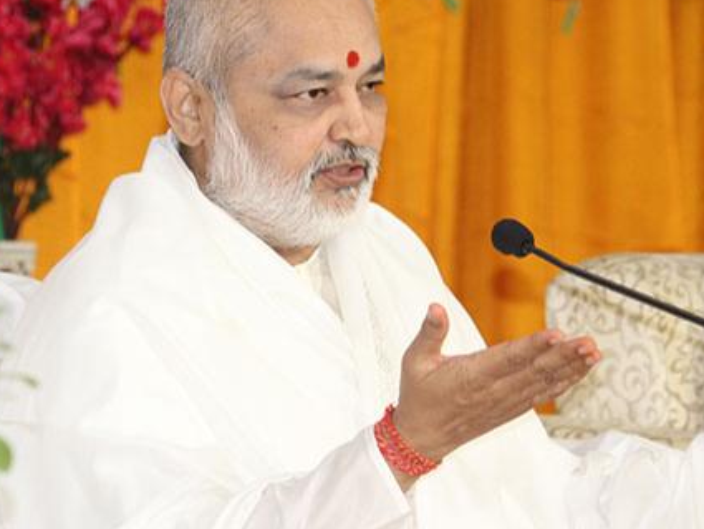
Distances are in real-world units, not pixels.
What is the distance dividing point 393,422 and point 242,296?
973 millimetres

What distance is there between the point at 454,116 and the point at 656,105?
24.8 inches

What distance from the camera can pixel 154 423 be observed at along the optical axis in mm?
3546

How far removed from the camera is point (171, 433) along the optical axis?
11.7ft

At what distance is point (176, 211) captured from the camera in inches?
158

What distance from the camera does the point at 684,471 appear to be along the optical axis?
3.96m

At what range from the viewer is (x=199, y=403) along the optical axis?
3678mm

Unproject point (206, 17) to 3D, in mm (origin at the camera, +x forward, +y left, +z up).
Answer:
(4282, 203, 344)

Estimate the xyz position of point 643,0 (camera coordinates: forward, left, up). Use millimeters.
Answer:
(8324, -787, 711)

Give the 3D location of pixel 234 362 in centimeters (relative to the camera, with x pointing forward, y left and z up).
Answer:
(381, 15, -12)

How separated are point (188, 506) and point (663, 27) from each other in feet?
17.2

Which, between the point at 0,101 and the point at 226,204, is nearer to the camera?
the point at 226,204

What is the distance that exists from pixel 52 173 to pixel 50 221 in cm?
12

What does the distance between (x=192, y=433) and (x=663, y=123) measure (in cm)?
489

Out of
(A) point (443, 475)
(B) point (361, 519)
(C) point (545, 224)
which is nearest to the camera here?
(B) point (361, 519)

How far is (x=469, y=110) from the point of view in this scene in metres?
8.37

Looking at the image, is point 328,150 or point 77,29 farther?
point 77,29

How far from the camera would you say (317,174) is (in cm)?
419

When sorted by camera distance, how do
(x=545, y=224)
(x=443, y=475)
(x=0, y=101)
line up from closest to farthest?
(x=443, y=475)
(x=0, y=101)
(x=545, y=224)

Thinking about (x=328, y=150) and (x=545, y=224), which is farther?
(x=545, y=224)

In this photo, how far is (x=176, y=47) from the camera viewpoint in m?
4.39

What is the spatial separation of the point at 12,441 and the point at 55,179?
3.12m

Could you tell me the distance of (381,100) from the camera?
4.23 m
